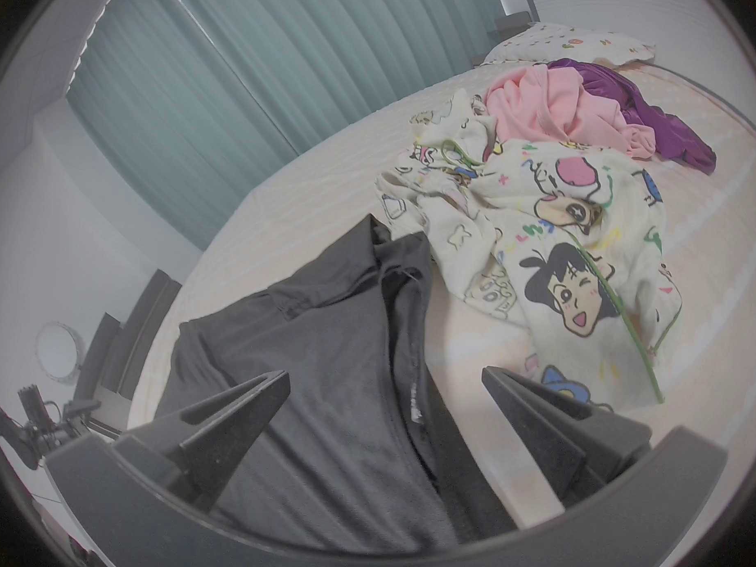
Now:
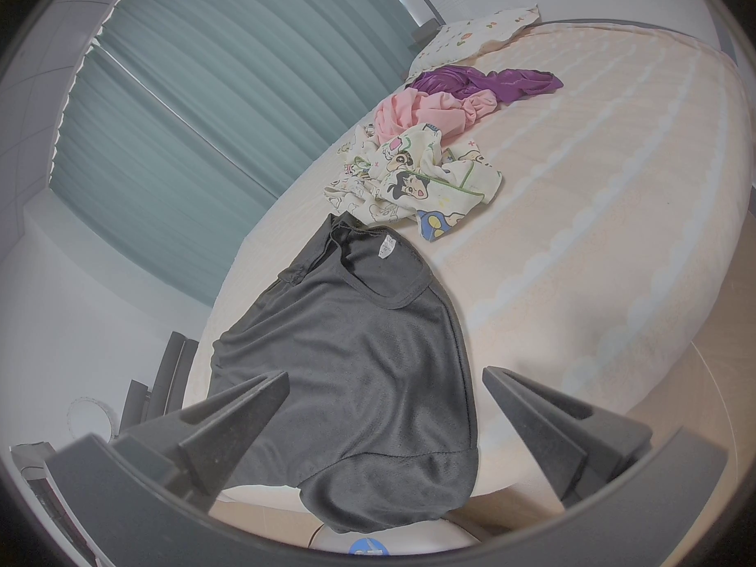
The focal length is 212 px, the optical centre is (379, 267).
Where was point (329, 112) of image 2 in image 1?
[382, 76]
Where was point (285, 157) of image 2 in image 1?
[319, 113]
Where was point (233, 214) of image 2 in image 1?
[247, 161]
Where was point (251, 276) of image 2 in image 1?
[242, 251]
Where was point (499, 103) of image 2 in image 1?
[654, 153]
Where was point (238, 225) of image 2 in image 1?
[249, 174]
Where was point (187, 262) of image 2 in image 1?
[188, 200]
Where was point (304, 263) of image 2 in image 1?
[313, 294]
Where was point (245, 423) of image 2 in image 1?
on the gripper
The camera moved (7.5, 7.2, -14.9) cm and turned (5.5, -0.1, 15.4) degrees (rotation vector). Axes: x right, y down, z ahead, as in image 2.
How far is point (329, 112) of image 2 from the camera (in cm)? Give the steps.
Match in image 1: (382, 76)
Lens distortion: too large to triangulate
Depth by eye ≈ 127.7 cm
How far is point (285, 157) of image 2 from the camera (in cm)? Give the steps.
Match in image 1: (319, 113)
Lens distortion: too large to triangulate
Depth by eye ≈ 140.3 cm
